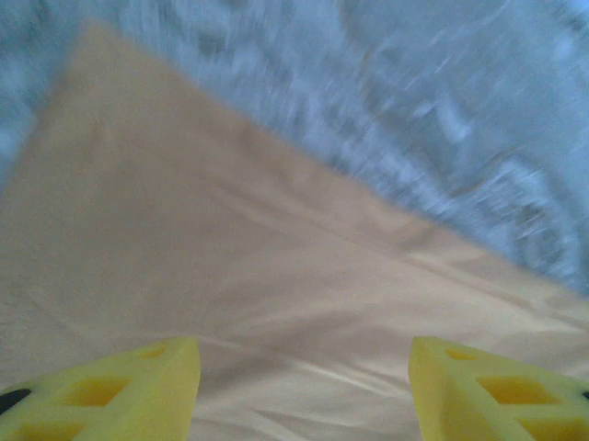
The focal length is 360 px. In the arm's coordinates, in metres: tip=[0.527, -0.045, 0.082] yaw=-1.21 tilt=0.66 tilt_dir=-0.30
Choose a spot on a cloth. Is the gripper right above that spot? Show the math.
Cloth: pixel (158, 220)
Where the gripper would land: (244, 317)
Gap right in the image ≈ -0.033 m
Gap up in the image ≈ 0.038 m
Image right, in the arm's axes = (cos(yaw), sin(yaw)) = (cos(-1.21), sin(-1.21)) = (0.353, -0.936)
Image up, in the arm's axes = (-sin(yaw), cos(yaw)) = (0.936, 0.353)
Move = gap right * image right + gap up * image up = -0.033 * (0.353, -0.936) + 0.038 * (0.936, 0.353) = (0.024, 0.044) m
New position = tip + move = (0.527, -0.045) + (0.024, 0.044) = (0.551, -0.001) m
Length of the move = sqrt(0.024^2 + 0.044^2) = 0.050 m
Lined up (within 0.02 m)? 0.050 >= 0.02, so no
